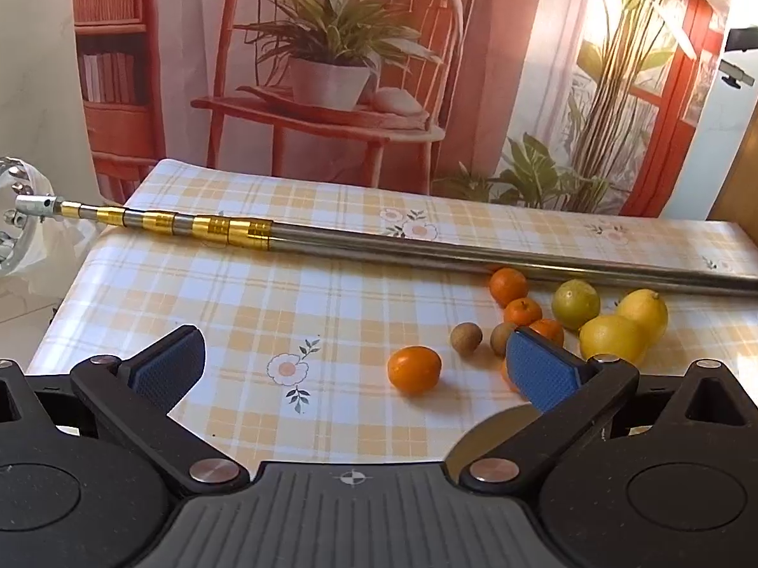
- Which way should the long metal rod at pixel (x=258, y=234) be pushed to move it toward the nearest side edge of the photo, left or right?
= left
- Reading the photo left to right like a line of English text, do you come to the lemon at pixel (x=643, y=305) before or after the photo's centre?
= after
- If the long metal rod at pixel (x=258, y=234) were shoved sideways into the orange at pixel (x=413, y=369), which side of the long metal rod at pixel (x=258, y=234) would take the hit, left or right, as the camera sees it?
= right
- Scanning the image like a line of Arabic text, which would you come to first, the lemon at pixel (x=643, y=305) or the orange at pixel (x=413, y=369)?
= the lemon
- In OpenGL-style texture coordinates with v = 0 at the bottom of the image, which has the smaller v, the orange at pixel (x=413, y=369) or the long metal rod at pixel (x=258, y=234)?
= the orange
